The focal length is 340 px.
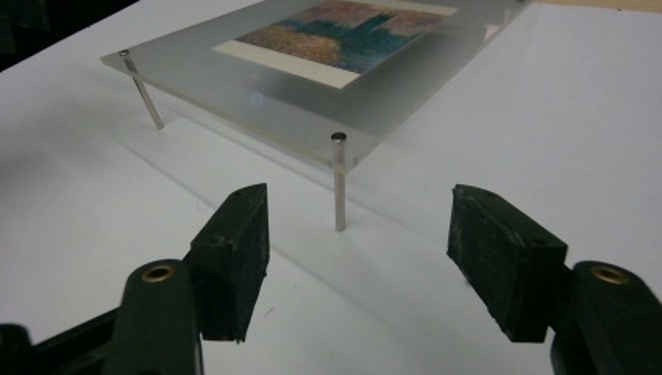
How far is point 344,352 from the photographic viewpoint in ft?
0.554

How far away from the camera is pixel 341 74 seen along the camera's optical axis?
221 millimetres

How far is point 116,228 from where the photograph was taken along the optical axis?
0.243 metres

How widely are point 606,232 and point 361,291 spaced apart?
0.139 metres

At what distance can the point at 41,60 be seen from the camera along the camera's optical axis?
454 mm

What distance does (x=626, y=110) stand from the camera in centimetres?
23.5

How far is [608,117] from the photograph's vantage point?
0.234m

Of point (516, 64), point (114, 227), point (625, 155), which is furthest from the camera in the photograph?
point (516, 64)

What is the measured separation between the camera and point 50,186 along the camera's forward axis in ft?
0.936

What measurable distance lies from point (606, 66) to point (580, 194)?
0.135 meters

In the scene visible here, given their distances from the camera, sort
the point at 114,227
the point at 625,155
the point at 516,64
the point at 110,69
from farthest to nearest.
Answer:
1. the point at 110,69
2. the point at 516,64
3. the point at 114,227
4. the point at 625,155

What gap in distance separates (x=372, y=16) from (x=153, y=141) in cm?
22.6

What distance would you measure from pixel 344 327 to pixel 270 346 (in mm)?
39

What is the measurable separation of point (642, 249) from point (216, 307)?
0.215 m

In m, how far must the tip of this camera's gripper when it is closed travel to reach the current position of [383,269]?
0.092

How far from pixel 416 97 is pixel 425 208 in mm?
68

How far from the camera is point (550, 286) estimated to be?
0.064m

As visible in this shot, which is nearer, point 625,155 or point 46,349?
point 46,349

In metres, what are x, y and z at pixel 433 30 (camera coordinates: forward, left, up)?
(0.279, -0.085, 0.129)

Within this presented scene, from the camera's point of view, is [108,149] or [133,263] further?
[108,149]

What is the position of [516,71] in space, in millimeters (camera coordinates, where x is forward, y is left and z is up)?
(281, -155, 97)

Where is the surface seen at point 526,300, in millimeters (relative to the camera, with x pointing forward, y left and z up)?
(65, -38, -22)

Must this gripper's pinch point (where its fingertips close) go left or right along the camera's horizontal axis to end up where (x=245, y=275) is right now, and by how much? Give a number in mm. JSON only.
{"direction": "left", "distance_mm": 28}

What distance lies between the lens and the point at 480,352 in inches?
6.27

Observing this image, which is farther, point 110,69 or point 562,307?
point 110,69

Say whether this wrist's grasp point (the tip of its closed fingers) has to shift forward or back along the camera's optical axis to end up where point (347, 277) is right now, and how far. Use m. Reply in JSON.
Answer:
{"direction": "forward", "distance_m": 0.081}

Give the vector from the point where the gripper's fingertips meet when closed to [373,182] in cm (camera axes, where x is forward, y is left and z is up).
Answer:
(12.1, -2.1, 1.0)
